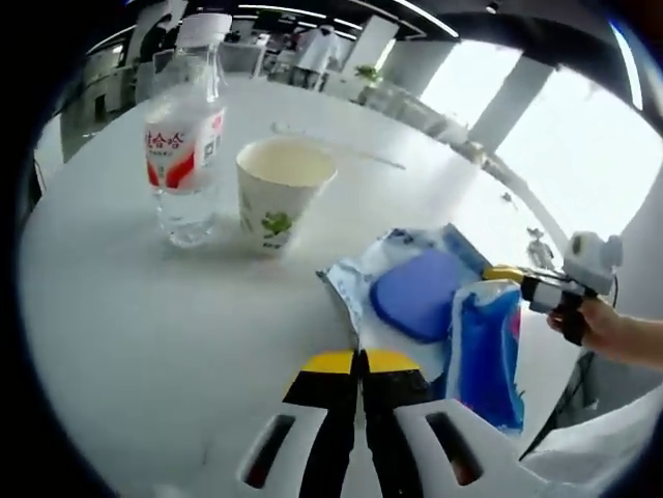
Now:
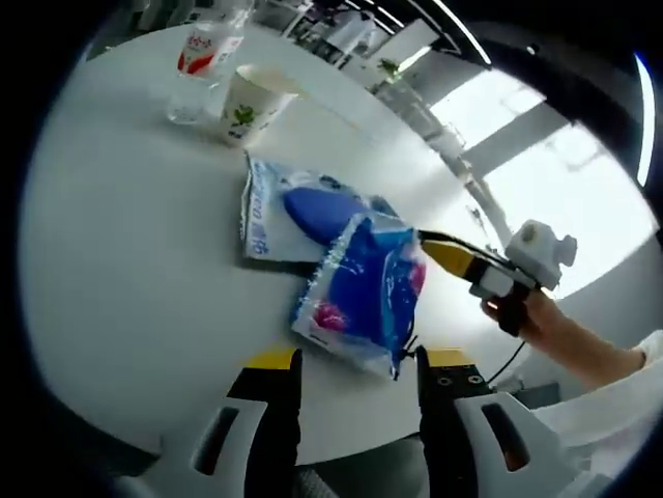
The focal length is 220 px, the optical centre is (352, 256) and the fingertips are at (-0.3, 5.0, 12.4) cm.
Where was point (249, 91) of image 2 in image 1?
[272, 193]
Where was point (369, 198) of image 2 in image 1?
[441, 236]
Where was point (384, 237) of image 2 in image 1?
[493, 305]
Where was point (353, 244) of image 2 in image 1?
[465, 325]
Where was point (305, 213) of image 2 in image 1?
[404, 314]
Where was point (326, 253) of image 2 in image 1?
[448, 355]
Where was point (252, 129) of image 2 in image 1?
[292, 233]
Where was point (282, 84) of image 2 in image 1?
[312, 168]
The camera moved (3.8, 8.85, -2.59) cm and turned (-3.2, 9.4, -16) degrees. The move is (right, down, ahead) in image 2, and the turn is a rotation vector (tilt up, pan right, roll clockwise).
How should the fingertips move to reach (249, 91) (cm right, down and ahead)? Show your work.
In image 1: (272, 193)
Lens distortion: too large to triangulate
Depth by eye ≈ 14.1 cm
Right of the camera ≈ -9.4 cm
Down from the camera ≈ -14.9 cm
From the fingertips = (right, down, depth) − fingertips = (-9.4, -14.9, 14.1) − (-0.3, 5.0, 12.4) = (-9.1, -19.9, 1.7) cm
Would closing now pinch that exact spot? no
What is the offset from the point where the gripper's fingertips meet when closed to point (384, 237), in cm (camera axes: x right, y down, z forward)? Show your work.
In image 1: (493, 305)
Lens distortion: too large to triangulate
Depth by eye ≈ 20.3 cm
Right of the camera = (x − centre x) × depth / focal length = (384 − 352) × 20.3 / 220 = 3.0 cm
Down from the camera = (y − centre y) × depth / focal length = (237 − 256) × 20.3 / 220 = -1.8 cm
From the fingertips = (right, down, depth) − fingertips = (3.0, -1.8, 20.3) − (-0.3, 5.0, 12.4) = (3.3, -6.8, 7.9) cm
Would closing now pinch that exact spot? no
